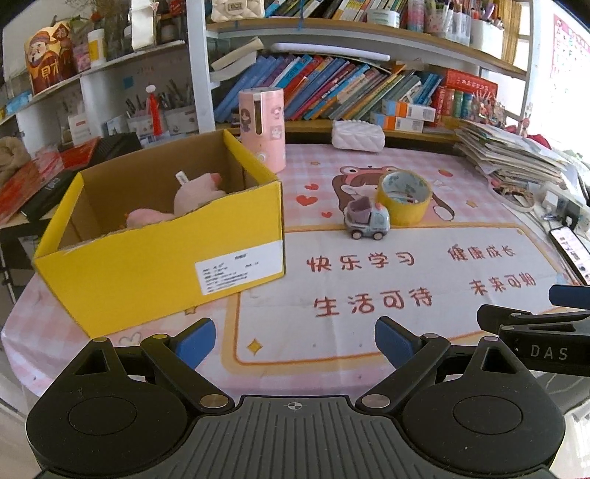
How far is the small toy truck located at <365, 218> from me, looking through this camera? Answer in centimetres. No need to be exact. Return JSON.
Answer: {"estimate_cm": 34}
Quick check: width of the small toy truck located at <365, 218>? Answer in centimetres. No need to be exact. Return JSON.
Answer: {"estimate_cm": 6}
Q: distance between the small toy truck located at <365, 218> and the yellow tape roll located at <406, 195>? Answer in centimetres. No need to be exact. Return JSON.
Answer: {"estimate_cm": 13}
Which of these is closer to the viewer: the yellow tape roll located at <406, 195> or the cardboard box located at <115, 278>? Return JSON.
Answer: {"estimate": "cardboard box"}
